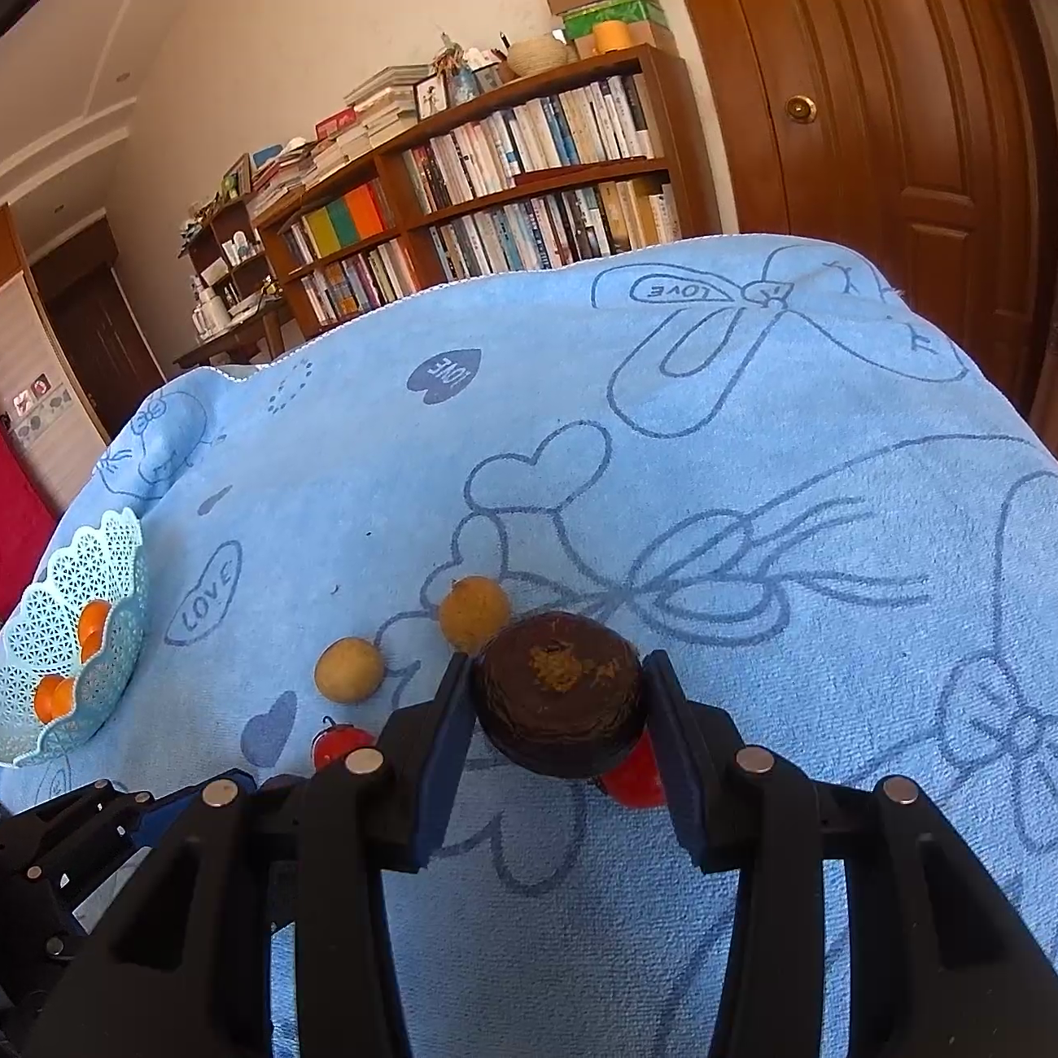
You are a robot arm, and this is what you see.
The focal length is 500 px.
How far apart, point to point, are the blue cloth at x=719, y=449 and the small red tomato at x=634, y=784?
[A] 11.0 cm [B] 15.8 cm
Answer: [B]
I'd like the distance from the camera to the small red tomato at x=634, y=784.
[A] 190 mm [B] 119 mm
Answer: [B]
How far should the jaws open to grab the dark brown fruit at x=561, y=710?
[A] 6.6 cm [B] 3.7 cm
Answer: [B]
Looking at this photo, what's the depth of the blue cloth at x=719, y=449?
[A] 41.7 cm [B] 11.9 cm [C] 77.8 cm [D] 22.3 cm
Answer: [D]
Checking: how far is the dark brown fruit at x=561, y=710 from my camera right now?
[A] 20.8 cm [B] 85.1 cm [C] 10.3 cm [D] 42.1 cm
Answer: [C]
